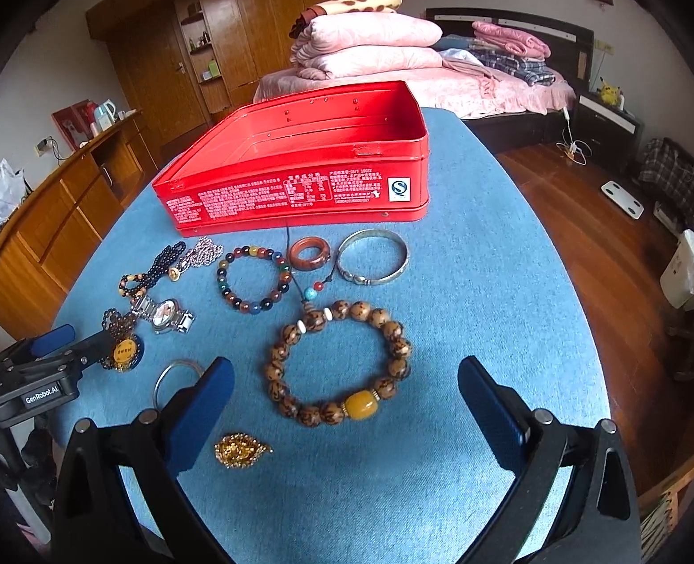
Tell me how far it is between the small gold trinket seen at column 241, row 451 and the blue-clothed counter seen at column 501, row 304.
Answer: 17.0 centimeters.
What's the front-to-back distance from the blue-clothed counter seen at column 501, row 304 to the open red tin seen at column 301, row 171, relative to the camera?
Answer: 3.2 centimeters.
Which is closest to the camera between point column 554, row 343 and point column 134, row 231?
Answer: Point column 554, row 343.
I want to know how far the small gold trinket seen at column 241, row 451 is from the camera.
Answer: 11.4 centimeters.
